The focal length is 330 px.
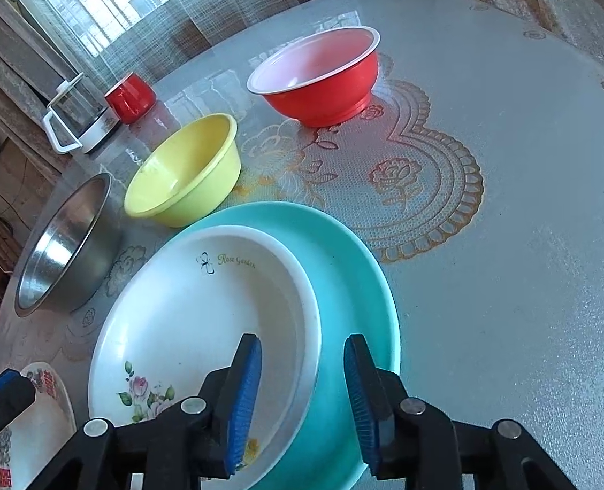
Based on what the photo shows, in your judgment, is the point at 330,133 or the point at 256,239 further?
the point at 330,133

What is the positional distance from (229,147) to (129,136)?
1.413ft

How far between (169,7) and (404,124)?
104.3 centimetres

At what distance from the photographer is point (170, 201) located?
8.29 inches

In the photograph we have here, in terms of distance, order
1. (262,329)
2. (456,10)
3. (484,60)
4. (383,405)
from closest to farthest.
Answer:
(383,405), (262,329), (484,60), (456,10)

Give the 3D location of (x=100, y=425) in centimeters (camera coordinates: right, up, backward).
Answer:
(-5.1, -4.5, -6.2)

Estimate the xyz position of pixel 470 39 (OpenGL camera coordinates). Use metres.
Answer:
(0.176, 0.217, -0.261)

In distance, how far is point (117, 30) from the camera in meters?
0.83

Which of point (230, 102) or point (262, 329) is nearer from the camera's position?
point (262, 329)

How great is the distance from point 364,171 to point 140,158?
1.143ft

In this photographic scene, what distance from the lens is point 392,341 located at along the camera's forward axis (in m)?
0.12

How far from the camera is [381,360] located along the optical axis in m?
0.12

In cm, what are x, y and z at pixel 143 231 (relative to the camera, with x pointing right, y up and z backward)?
(-15.2, 1.4, -29.1)

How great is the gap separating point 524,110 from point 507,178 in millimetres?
74

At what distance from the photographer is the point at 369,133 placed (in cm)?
23.0

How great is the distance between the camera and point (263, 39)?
529 mm

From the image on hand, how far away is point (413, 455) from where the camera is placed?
2.40 inches

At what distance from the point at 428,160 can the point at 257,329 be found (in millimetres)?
143

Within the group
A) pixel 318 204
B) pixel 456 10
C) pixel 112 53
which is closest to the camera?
pixel 318 204

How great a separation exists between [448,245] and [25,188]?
6.049ft

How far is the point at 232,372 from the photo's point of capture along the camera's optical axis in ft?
0.31

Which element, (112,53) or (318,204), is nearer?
(318,204)

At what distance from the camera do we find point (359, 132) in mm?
235
